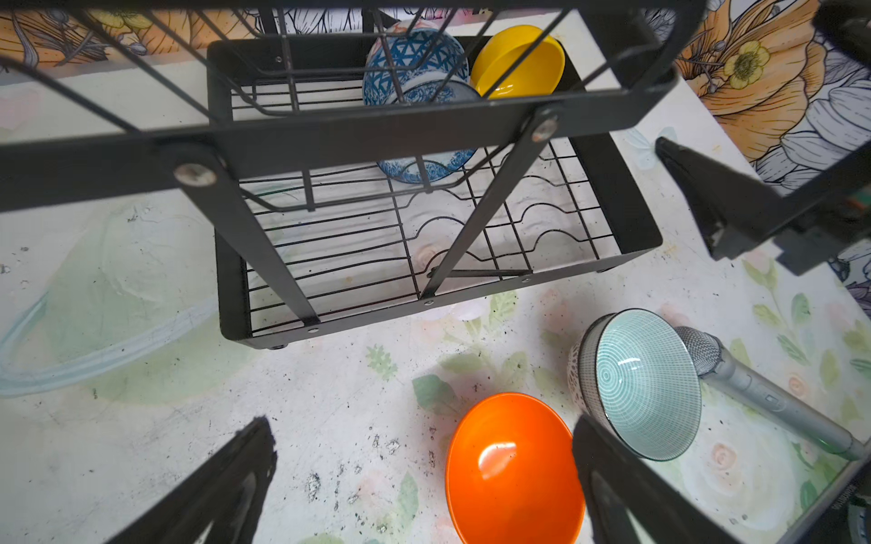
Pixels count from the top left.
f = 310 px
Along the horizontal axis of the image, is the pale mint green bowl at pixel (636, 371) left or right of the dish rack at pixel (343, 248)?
right
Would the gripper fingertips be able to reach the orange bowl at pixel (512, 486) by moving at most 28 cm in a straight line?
yep
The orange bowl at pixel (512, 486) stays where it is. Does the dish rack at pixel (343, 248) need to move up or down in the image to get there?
down
